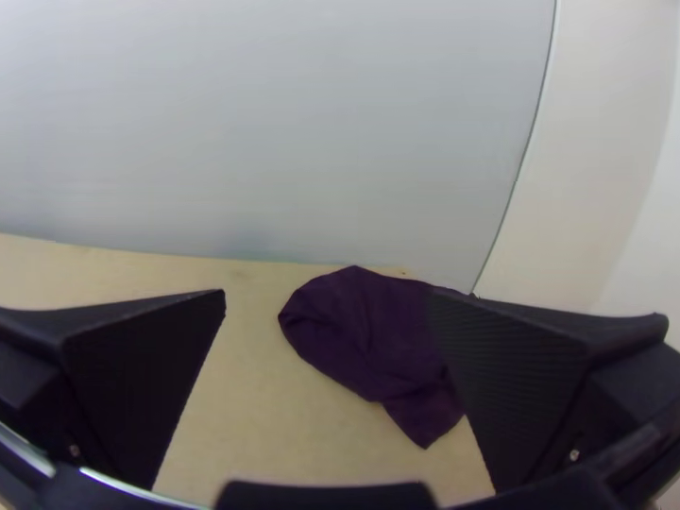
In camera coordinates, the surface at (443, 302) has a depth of 9.7 centimetres.
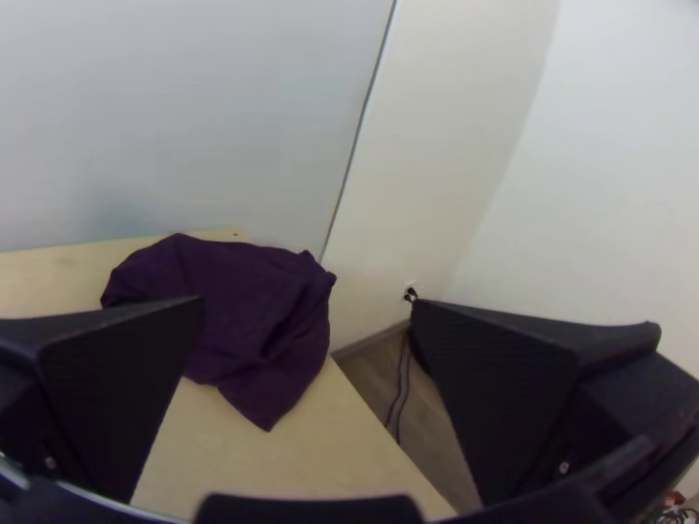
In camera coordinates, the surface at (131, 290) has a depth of 33.2 centimetres.
